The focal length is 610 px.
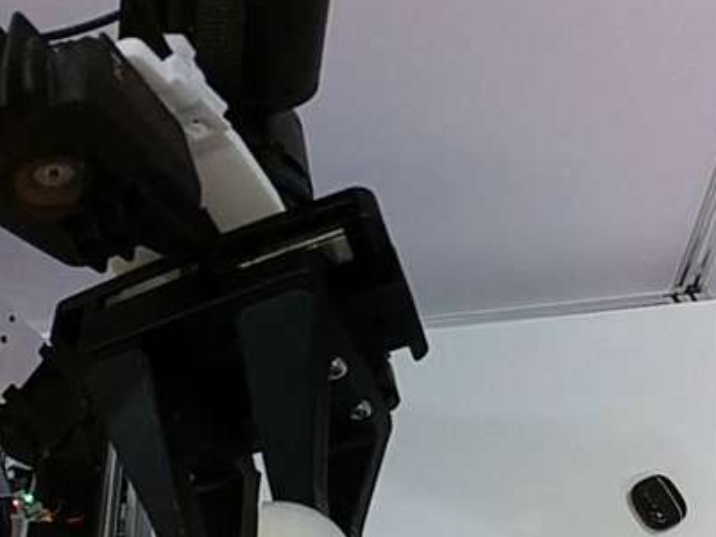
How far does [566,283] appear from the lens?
2.500 feet

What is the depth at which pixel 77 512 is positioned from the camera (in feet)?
1.585

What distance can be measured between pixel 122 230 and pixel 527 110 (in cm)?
55.6

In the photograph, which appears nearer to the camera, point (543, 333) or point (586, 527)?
point (586, 527)

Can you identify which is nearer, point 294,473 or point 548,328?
point 294,473

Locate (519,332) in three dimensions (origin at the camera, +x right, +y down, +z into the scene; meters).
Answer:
(0.184, 0.072, 0.675)

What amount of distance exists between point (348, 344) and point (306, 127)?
472 mm

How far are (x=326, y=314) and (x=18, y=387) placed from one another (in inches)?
15.23

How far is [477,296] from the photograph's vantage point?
755mm

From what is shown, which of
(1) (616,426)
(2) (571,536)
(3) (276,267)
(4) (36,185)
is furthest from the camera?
(1) (616,426)

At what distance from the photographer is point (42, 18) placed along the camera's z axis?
487 millimetres

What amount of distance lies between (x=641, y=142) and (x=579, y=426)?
33.3 centimetres

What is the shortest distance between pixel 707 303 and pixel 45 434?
0.766 m

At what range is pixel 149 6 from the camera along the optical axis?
0.600ft

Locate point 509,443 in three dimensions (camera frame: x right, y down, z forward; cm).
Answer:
(14.4, 16.7, 55.6)

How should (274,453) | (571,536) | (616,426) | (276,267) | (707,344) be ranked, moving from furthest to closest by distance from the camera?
(707,344) > (616,426) > (571,536) > (276,267) > (274,453)

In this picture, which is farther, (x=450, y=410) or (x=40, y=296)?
(x=40, y=296)

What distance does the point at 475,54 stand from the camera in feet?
1.848

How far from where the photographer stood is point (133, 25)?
17.9 cm

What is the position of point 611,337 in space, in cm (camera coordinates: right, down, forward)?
(29.3, 7.9, 66.4)

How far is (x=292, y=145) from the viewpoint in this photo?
224 mm

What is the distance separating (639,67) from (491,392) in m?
0.384

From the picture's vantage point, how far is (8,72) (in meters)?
0.084
